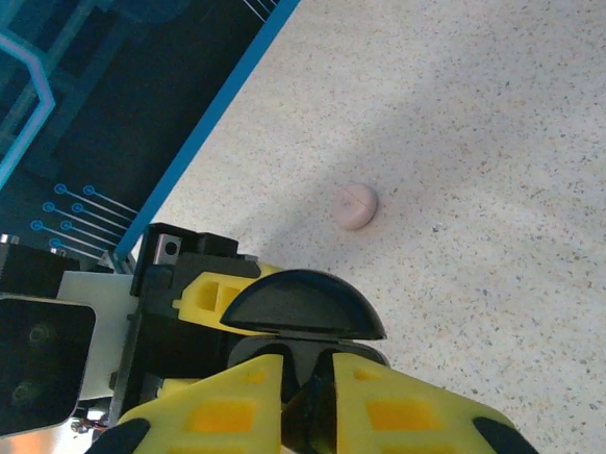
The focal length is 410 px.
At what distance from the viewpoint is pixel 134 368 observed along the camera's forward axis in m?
0.161

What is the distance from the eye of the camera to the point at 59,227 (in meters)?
0.699

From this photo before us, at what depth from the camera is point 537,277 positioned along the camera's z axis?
30.0 centimetres

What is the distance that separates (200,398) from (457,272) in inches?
12.04

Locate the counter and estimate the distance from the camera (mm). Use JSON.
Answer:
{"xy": [509, 125], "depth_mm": 362}

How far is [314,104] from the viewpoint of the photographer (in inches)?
21.50

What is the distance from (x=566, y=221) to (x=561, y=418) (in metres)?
0.138

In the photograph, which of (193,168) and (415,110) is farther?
(193,168)

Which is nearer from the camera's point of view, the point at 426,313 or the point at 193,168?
the point at 426,313

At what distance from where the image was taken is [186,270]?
15.7cm

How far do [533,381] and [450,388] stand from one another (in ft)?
0.190

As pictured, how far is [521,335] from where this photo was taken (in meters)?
0.292

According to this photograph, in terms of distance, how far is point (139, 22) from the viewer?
2.101 feet

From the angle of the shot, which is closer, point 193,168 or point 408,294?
point 408,294

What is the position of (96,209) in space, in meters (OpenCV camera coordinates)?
(-0.369, -0.031, 0.723)

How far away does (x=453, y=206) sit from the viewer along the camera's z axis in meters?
0.364

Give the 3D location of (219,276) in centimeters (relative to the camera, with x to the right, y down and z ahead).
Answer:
(-3.1, 1.8, 15.0)

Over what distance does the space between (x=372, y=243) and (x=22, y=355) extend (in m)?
0.321
